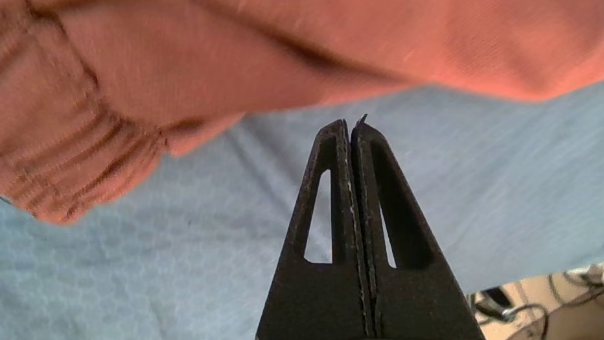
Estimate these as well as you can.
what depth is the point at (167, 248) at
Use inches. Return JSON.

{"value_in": 7.5}

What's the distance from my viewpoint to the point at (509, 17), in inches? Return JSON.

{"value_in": 6.3}

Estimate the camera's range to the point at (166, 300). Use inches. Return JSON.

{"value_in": 7.9}

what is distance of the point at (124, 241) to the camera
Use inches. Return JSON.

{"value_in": 7.1}

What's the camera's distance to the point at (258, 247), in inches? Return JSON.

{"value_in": 8.3}

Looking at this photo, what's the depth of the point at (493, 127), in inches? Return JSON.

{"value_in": 9.8}

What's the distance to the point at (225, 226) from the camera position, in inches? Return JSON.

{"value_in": 7.8}

